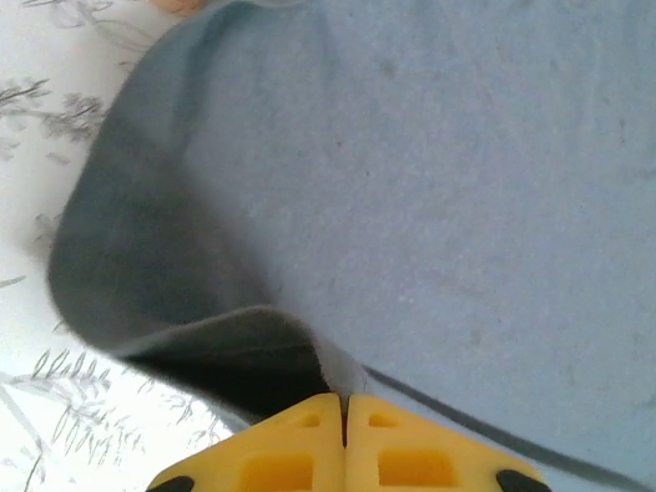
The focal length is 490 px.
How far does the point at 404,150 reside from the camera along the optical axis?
0.239m

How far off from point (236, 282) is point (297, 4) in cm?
12.2

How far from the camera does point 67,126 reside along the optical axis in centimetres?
15.5

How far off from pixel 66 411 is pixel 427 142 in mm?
195

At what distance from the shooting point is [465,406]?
0.250 m

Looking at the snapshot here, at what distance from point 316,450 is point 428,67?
0.227 metres

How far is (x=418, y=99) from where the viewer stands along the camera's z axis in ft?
0.811

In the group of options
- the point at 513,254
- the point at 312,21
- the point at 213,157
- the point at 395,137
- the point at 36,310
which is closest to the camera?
the point at 36,310

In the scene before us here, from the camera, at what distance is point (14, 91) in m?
0.147

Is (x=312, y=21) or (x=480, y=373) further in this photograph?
(x=480, y=373)

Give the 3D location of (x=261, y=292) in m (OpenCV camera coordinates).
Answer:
(-0.026, 0.018, 0.189)

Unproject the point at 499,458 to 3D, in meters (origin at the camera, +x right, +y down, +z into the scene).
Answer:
(0.024, 0.030, 0.067)

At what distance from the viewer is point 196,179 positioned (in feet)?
0.583

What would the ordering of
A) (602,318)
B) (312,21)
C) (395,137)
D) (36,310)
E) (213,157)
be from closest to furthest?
(36,310) < (213,157) < (312,21) < (395,137) < (602,318)

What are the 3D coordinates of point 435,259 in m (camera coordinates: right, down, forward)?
(0.055, 0.007, 0.246)

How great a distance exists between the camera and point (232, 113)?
18.7cm

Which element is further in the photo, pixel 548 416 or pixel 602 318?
pixel 602 318

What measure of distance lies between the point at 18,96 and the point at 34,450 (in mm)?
107

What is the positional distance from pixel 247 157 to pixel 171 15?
5.8 cm

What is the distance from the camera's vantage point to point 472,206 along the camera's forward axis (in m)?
0.266

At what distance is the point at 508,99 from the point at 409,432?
10.48 inches

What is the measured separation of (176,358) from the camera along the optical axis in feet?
0.458

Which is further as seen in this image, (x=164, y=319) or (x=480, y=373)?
(x=480, y=373)
